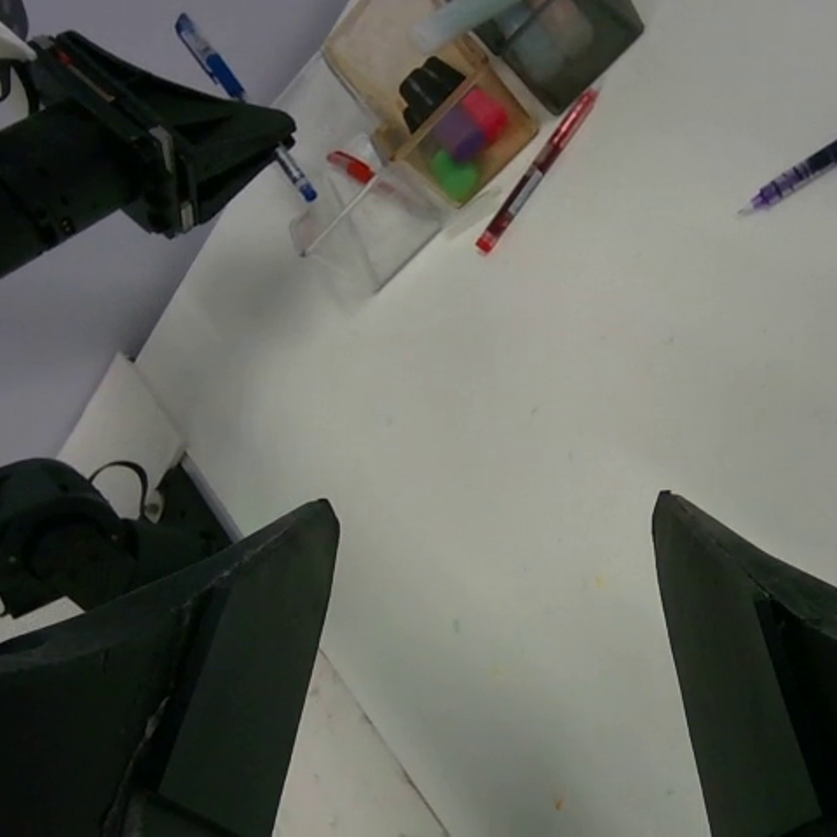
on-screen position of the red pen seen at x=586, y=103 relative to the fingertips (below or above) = above
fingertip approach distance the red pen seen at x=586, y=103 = 32.4 cm
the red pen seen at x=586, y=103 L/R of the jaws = right
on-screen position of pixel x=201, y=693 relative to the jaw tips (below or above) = below
